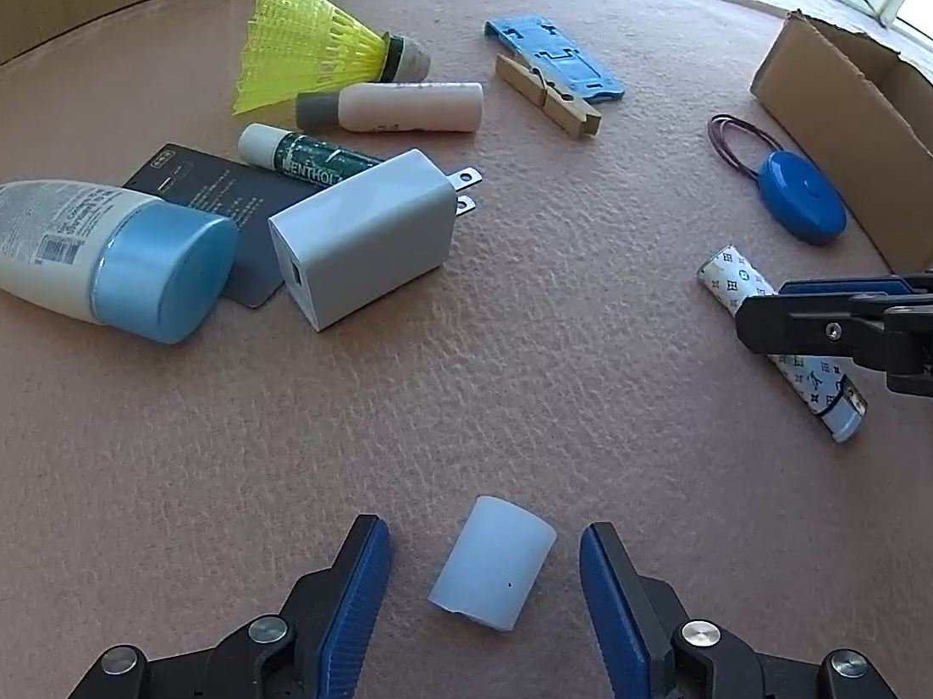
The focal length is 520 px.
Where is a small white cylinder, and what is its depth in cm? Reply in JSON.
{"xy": [488, 575], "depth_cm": 11.5}
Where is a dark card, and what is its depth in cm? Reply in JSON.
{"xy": [187, 177], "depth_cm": 16.2}
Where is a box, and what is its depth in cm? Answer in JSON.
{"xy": [912, 204], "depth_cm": 17.6}
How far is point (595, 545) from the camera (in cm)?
10.5
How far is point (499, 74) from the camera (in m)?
0.211
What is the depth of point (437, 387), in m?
0.144
